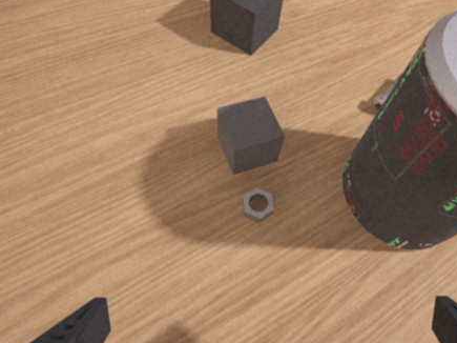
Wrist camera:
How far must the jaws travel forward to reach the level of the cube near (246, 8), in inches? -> 6.0 inches forward.
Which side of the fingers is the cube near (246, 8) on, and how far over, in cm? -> Looks like 1.6 centimeters to the left.
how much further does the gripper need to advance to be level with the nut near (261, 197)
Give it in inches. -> Roughly 3.7 inches ahead of the tips.
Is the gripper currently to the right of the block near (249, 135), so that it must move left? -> Yes.
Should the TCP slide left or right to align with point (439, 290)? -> Right for point (439, 290).
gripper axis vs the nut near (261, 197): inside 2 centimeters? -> Yes.
